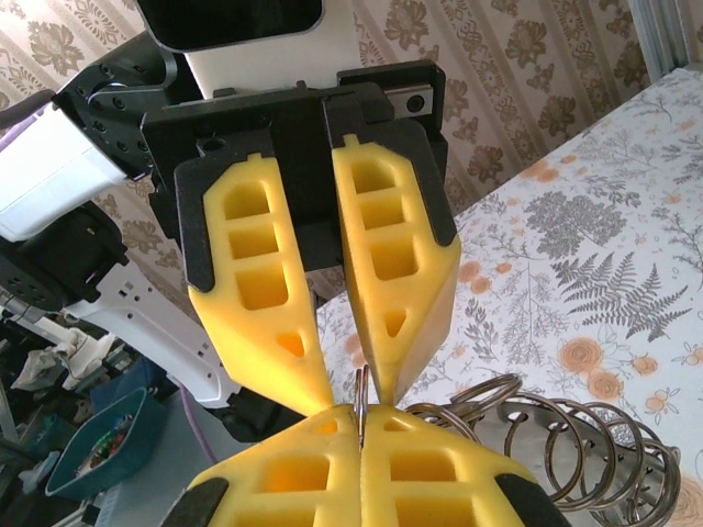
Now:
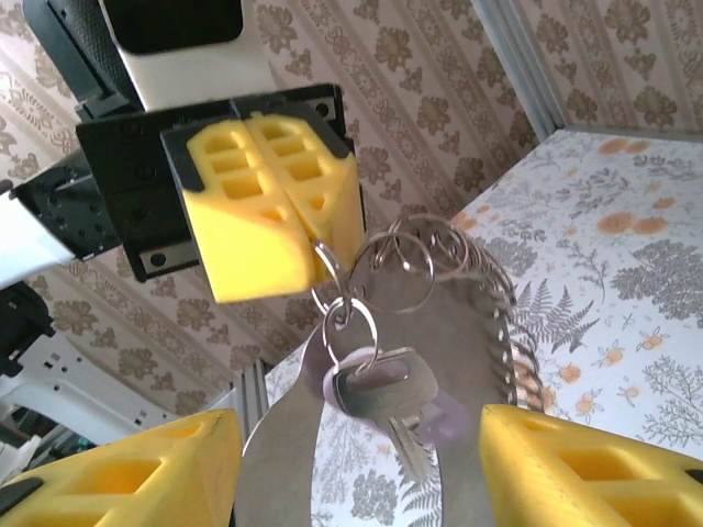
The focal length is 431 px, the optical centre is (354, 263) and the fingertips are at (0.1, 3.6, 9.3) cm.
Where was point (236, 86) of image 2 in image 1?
[313, 68]
